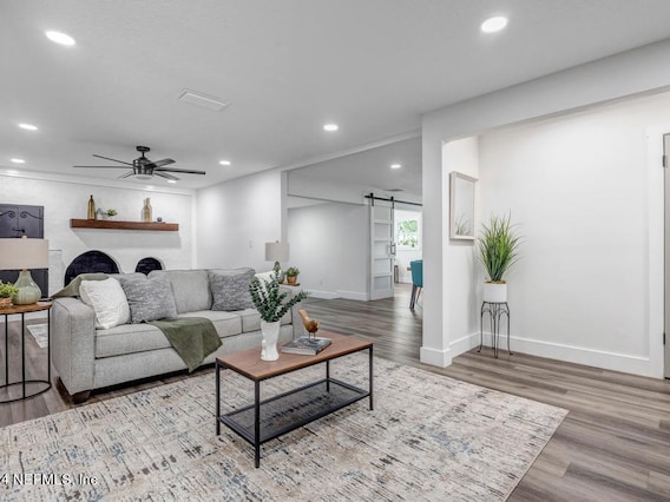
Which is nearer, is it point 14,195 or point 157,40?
point 157,40

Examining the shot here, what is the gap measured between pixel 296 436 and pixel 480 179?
343 centimetres

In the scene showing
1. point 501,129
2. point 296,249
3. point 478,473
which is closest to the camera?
point 478,473

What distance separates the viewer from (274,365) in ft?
7.01

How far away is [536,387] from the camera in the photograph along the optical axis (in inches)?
119

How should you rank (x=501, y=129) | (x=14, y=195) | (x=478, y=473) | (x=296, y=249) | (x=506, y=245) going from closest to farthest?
(x=478, y=473) → (x=501, y=129) → (x=506, y=245) → (x=14, y=195) → (x=296, y=249)

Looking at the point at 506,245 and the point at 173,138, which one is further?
the point at 173,138

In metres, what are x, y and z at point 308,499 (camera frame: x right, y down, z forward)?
(-0.12, 1.14, 1.70)

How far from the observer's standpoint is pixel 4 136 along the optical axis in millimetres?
4532

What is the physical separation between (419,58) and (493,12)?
24.4 inches

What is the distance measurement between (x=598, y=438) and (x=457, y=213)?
2185 mm

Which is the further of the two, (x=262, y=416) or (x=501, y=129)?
(x=501, y=129)

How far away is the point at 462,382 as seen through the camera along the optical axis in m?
3.15

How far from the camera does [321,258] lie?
9.07 metres

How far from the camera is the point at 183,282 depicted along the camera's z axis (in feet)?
13.2

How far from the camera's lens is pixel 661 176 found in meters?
3.15

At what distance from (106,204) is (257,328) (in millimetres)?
5145

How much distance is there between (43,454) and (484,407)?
109 inches

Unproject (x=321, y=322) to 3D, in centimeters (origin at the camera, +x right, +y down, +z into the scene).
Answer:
(-21, 111, 577)

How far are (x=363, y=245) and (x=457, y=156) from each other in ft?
14.6

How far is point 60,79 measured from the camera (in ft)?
9.94

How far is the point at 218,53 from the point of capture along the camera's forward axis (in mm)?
2616

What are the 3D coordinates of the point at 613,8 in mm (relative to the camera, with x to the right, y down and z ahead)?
(1591, -1383, 2099)
